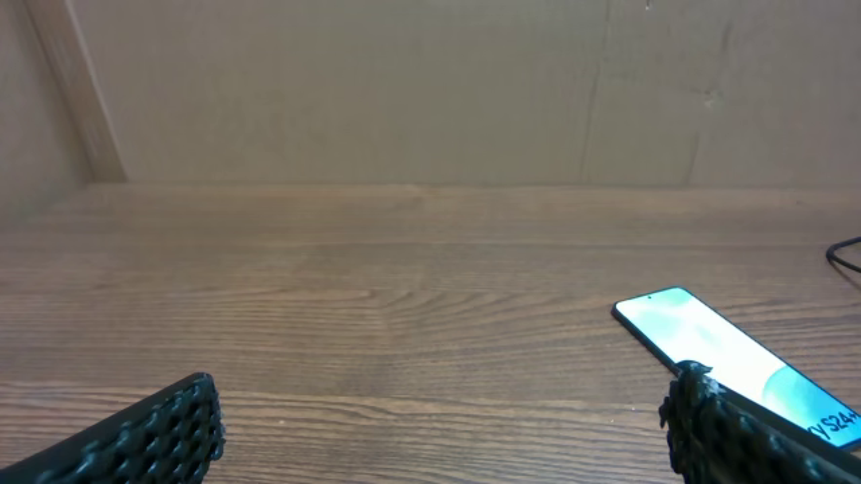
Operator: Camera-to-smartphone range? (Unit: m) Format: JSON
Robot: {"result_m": 0.349}
